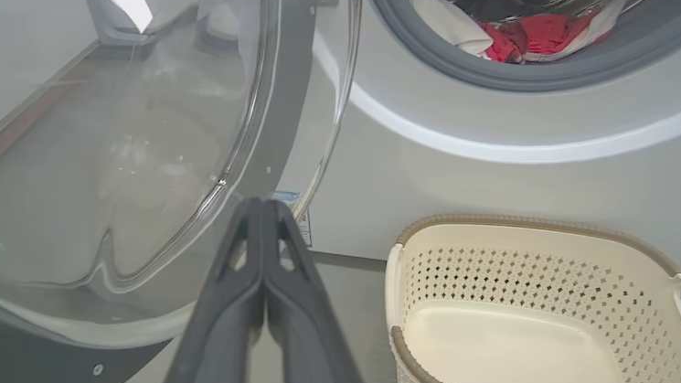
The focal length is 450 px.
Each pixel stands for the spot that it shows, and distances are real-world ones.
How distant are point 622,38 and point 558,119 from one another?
0.279 ft

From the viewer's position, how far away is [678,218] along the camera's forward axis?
515mm

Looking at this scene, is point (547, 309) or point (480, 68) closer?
point (480, 68)

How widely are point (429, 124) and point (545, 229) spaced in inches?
6.98

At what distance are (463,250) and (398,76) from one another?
0.740 feet

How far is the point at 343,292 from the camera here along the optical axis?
0.630 m

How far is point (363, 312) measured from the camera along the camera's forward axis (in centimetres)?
61.0

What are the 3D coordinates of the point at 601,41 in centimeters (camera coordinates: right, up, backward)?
(22.8, 13.3, -42.7)

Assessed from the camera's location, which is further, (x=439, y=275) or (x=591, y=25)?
(x=439, y=275)

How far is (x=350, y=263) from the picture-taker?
66.7 cm

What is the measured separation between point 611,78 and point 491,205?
170 mm

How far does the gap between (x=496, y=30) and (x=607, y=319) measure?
357mm

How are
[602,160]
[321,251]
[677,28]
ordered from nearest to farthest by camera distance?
[677,28], [602,160], [321,251]

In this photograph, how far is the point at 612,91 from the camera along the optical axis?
0.442 metres

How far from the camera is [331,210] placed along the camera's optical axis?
579mm

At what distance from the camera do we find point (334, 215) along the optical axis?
58.4cm

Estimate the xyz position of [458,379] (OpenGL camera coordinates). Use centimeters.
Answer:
(12.9, -21.0, -54.2)

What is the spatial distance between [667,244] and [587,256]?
0.083 m

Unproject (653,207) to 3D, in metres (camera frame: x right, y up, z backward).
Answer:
(0.313, -0.015, -0.508)

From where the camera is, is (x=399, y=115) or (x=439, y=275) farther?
(x=439, y=275)

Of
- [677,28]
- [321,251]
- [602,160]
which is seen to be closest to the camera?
[677,28]

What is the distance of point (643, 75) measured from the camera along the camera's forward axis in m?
0.429

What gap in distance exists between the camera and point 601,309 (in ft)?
1.884
